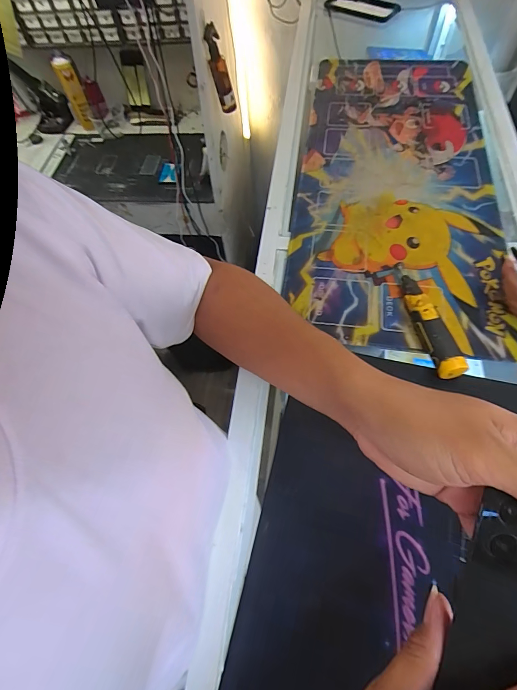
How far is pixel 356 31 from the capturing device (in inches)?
32.91

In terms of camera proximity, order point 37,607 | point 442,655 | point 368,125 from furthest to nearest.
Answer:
point 368,125, point 442,655, point 37,607

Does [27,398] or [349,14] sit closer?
[27,398]

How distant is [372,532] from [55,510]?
27.1 cm

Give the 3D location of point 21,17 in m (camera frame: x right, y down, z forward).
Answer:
(-0.564, -0.778, 0.841)

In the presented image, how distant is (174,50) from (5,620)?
3.758 ft

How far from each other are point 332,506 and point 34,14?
121.8 centimetres

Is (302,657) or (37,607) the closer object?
(37,607)

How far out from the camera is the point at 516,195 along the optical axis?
0.56m

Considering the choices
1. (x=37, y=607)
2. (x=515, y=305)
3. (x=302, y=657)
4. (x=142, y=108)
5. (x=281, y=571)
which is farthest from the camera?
(x=142, y=108)

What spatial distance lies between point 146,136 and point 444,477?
119.8cm

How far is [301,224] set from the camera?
526 millimetres

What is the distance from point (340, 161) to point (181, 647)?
0.65 meters

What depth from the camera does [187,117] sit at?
110.1 cm

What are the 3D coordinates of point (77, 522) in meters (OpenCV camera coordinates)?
(-0.098, 0.095, 0.190)

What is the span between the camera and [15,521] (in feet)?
0.55

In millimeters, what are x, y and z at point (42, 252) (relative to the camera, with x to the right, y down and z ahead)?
(-128, -55, 210)

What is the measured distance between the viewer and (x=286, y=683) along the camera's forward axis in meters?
0.28

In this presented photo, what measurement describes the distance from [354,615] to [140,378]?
26.7 centimetres

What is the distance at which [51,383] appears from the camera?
0.647 ft

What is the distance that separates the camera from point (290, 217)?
53.7cm

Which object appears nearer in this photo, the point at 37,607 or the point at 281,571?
the point at 37,607

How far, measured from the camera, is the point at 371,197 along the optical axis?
544 mm
